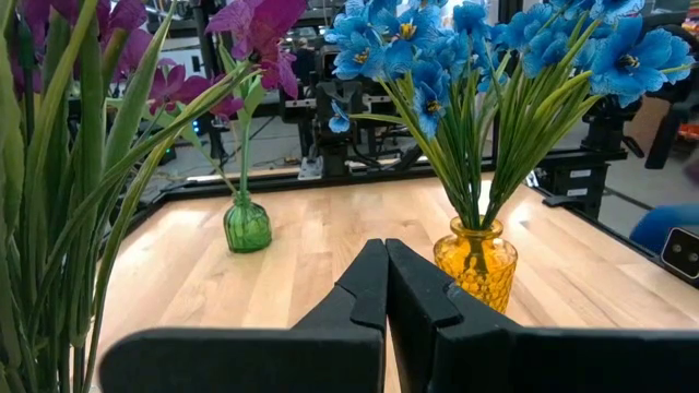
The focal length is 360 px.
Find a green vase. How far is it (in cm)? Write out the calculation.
Location: (246, 219)
Edges: (238, 192), (254, 251)
Size in the image = √((254 - 238)² + (251 - 192)²) = 61 px
True size ≈ 8.9 cm
Depth = focal length × true size / size in the image = 360 × 8.9 / 61 = 52.5 cm
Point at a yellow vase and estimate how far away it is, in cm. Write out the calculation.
Location: (474, 255)
Edges: (450, 234), (512, 276)
Size in the image = √((512 - 450)² + (276 - 234)²) = 75 px
True size ≈ 6.4 cm
Depth = focal length × true size / size in the image = 360 × 6.4 / 75 = 30.7 cm
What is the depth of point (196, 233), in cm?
58.8
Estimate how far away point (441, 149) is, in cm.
26.0
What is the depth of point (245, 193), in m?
0.515
